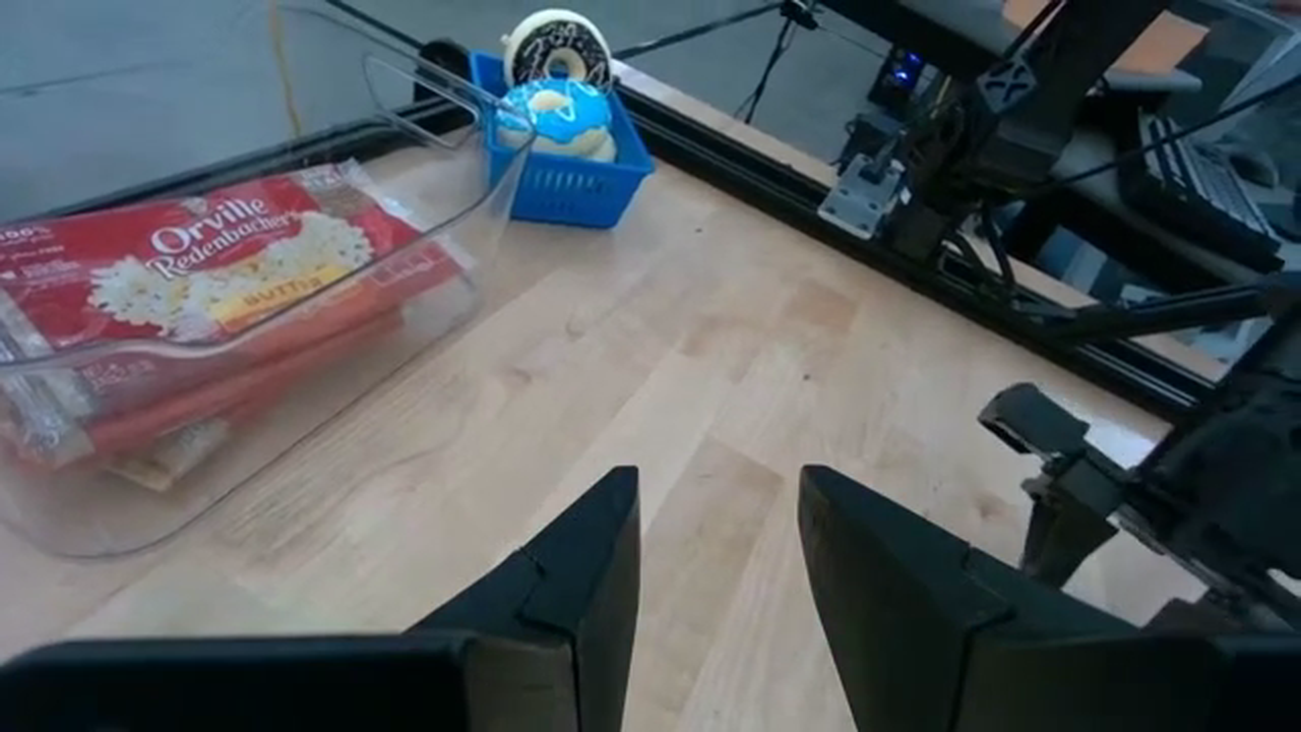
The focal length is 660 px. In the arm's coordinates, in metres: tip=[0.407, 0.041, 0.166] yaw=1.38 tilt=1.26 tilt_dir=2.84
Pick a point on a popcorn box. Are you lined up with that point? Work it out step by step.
Popcorn box: pixel (224, 265)
Spot straight below the gripper: below the image
Gap right in the image ~ -0.168 m
Gap up in the image ~ 0.173 m
Image right, in the arm's axes = (cos(yaw), sin(yaw)) = (cos(1.38), sin(1.38)) = (0.190, 0.982)
Image up, in the arm's axes = (-sin(yaw), cos(yaw)) = (-0.982, 0.190)
Move = gap right * image right + gap up * image up = -0.168 * (0.190, 0.982) + 0.173 * (-0.982, 0.190) = (-0.202, -0.132) m
New position = tip + move = (0.407, 0.041) + (-0.202, -0.132) = (0.205, -0.091) m
Length of the move = sqrt((-0.202)**2 + (-0.132)**2) = 0.241 m
Lined up (within 0.02 m)? 0.241 >= 0.02, so no
